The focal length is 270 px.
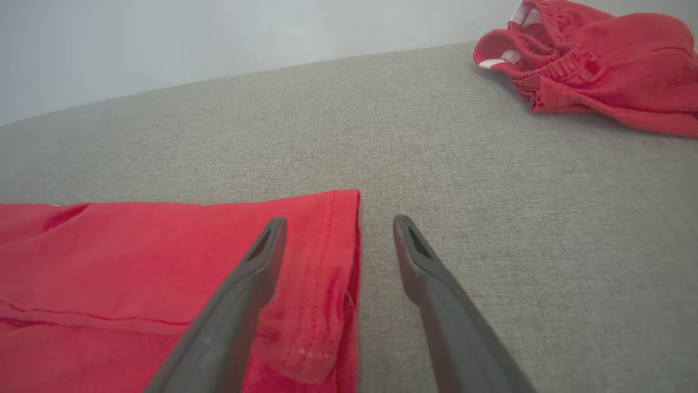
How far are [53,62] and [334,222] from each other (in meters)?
0.720

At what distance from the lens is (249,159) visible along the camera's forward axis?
0.204 meters

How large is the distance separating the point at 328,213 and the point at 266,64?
0.477m

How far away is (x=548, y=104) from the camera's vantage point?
0.602 ft

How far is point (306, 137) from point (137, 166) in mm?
137

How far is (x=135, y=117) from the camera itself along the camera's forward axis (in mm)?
276

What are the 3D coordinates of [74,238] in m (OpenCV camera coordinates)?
(-0.175, 0.015, 0.166)

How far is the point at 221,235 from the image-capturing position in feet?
0.505

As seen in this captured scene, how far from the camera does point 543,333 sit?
11.1 centimetres

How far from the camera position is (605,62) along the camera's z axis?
175 mm

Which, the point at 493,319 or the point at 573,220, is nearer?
the point at 493,319

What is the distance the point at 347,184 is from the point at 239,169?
0.272 ft

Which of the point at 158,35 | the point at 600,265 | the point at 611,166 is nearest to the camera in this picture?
the point at 600,265

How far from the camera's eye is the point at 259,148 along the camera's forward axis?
0.696 feet

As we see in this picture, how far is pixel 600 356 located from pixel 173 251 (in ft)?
0.688

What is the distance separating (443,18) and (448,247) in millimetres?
480

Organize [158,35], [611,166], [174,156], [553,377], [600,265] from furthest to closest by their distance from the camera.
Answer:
[158,35] → [174,156] → [611,166] → [600,265] → [553,377]

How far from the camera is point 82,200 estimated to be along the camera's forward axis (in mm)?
192

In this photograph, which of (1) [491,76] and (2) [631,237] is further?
(1) [491,76]

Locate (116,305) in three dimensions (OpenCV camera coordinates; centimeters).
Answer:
(-11.6, 4.5, 13.2)

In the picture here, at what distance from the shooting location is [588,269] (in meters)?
0.124

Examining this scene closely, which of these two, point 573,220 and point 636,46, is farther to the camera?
point 636,46

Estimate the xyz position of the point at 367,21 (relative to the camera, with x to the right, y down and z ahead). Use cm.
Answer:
(3.3, -33.2, 45.4)
